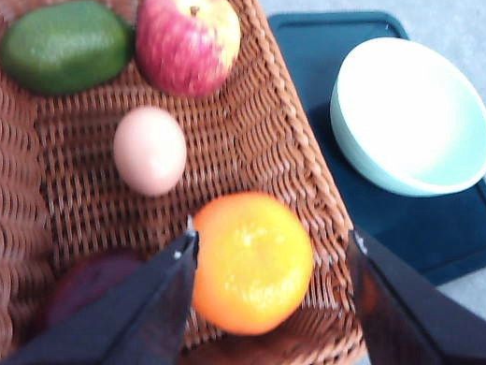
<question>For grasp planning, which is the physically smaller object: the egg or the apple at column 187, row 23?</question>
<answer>The egg</answer>
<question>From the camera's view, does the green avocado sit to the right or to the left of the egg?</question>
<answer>Left</answer>
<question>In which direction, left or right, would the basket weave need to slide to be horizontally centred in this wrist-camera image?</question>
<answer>Right</answer>
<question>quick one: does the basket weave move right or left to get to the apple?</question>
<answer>Right</answer>
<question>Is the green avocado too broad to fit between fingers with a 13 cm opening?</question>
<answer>Nope</answer>
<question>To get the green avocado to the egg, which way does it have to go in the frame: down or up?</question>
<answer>Down</answer>
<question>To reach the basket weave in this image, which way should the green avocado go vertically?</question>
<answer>Down</answer>
